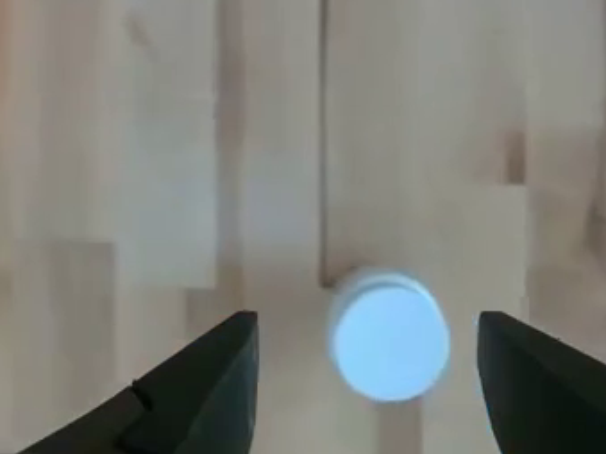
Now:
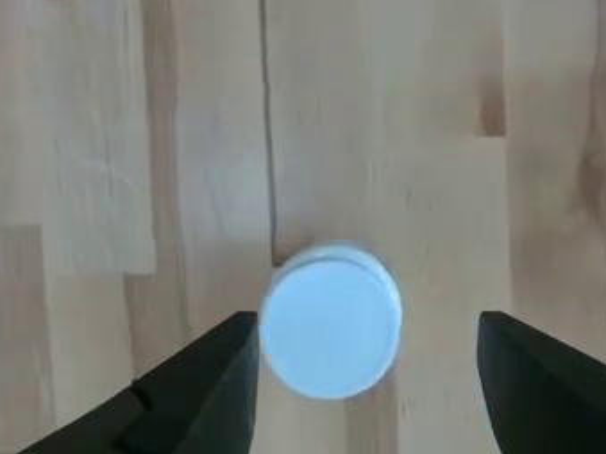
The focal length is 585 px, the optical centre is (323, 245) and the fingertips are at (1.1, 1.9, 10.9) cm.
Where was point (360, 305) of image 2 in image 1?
[417, 328]
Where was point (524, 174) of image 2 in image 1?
[541, 217]
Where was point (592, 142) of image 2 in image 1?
[599, 195]
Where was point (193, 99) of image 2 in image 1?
[257, 138]
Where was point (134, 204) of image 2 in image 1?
[200, 228]
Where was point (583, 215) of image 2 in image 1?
[590, 256]
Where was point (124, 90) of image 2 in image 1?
[195, 126]
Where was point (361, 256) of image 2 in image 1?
[410, 282]
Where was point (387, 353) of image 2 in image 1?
[434, 366]
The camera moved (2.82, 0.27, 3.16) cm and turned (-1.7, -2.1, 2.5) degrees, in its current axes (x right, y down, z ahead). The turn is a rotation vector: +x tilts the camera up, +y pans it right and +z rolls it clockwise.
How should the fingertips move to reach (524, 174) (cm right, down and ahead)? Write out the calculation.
Same point in image 1: (541, 217)
Lens distortion: small
With the camera's turn undone = (541, 217) rotated by (1.7, 2.1, -2.5) degrees = (564, 189)
Parallax in x = 564 − 524 = 40 px
Pixels from centre = 564 − 323 = 241 px
Depth = (focal length × move right − pixels from centre × move ahead) / parallax = (585 × 2.82 − 241 × 3.16) / 40 = (1649.7 − 761.56) / 40 = 888.14 / 40 = 22.2 cm
Right of the camera = (x − centre x) × depth / focal length = (524 − 323) × 22.2 / 585 = 7.6 cm
Down from the camera = (y − centre y) × depth / focal length = (174 − 245) × 22.2 / 585 = -2.7 cm
From the fingertips = (right, down, depth) − fingertips = (7.6, -2.7, 22.2) − (1.1, 1.9, 10.9) = (6.5, -4.6, 11.3) cm
Is that point where the fingertips would close? no
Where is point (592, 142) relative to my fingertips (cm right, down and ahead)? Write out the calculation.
Same point in image 1: (599, 195)
Lens distortion: small
With the camera's turn undone = (599, 195) rotated by (1.7, 2.1, -2.5) degrees = (624, 164)
Parallax in x = 624 − 592 = 32 px
Pixels from centre = 624 − 323 = 301 px
Depth = (focal length × move right − pixels from centre × move ahead) / parallax = (585 × 2.82 − 301 × 3.16) / 32 = (1649.7 − 951.16) / 32 = 698.54 / 32 = 21.8 cm
Right of the camera = (x − centre x) × depth / focal length = (592 − 323) × 21.8 / 585 = 10.0 cm
Down from the camera = (y − centre y) × depth / focal length = (142 − 245) × 21.8 / 585 = -3.8 cm
From the fingertips = (right, down, depth) − fingertips = (10.0, -3.8, 21.8) − (1.1, 1.9, 10.9) = (8.9, -5.7, 10.9) cm
Is that point where the fingertips would close? no
